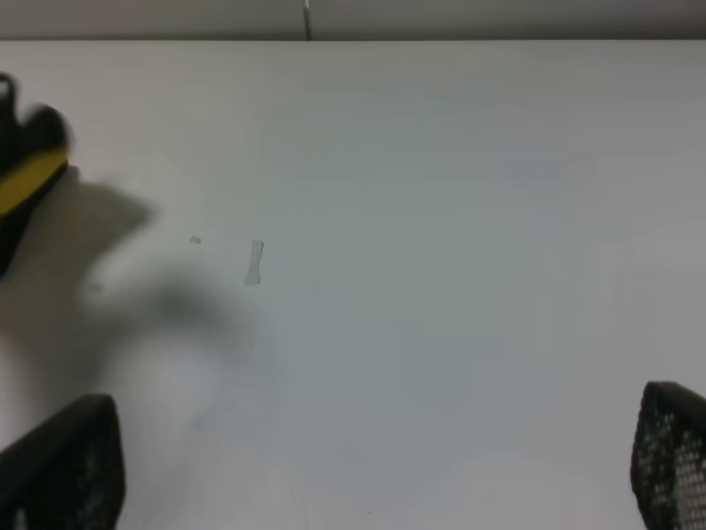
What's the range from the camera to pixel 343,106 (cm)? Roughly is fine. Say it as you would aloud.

Fifty-nine centimetres

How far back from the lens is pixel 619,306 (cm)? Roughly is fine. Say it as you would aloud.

Forty-four centimetres

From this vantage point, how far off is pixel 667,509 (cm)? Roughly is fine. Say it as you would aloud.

Eleven centimetres

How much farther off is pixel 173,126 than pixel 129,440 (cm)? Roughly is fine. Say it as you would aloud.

Nineteen centimetres

